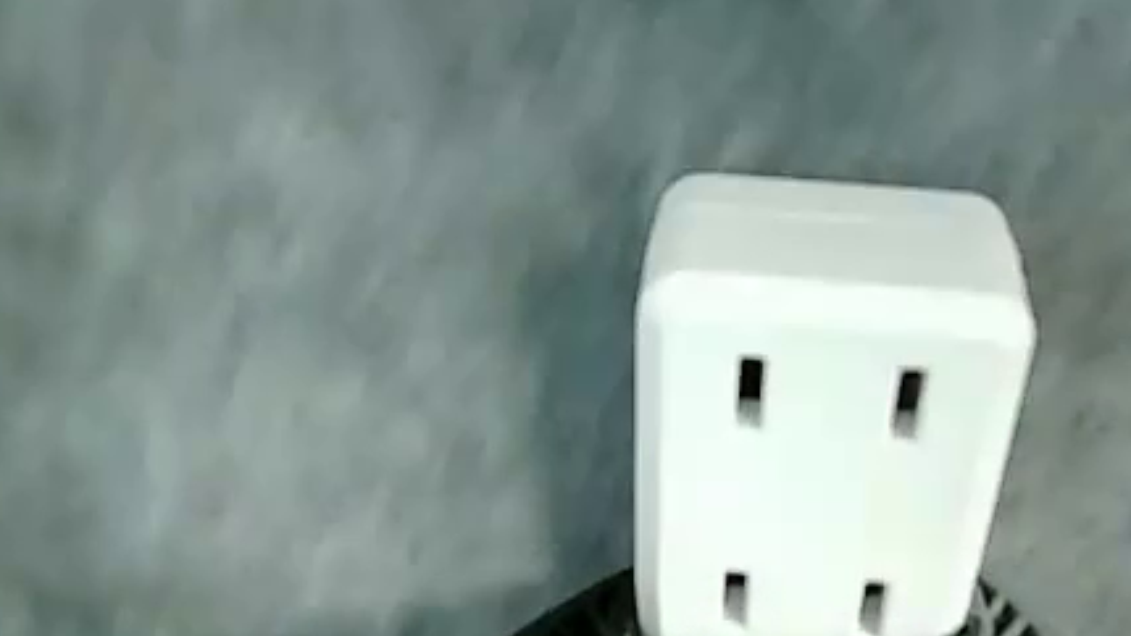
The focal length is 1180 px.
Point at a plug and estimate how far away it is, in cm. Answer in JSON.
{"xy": [835, 335], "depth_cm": 9.1}
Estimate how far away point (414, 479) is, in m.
0.11
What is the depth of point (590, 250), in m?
0.10
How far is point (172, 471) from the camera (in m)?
0.11
